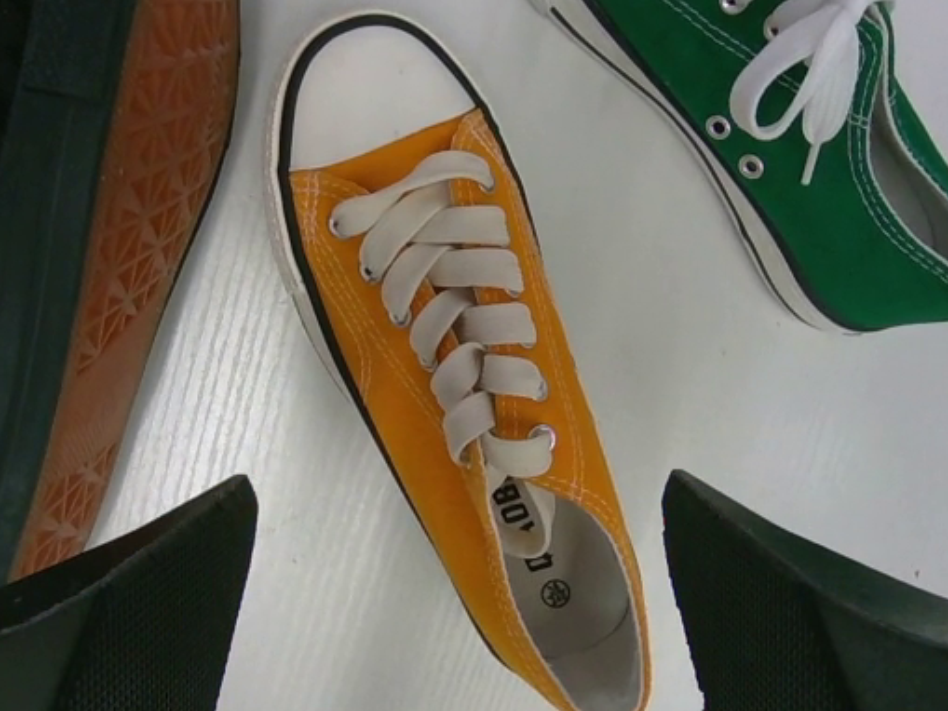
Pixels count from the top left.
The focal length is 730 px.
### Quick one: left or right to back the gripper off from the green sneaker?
Left

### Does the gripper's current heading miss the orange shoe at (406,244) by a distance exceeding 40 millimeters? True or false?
False

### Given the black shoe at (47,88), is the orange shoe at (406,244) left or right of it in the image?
Right

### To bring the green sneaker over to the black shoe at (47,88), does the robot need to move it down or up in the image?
Up

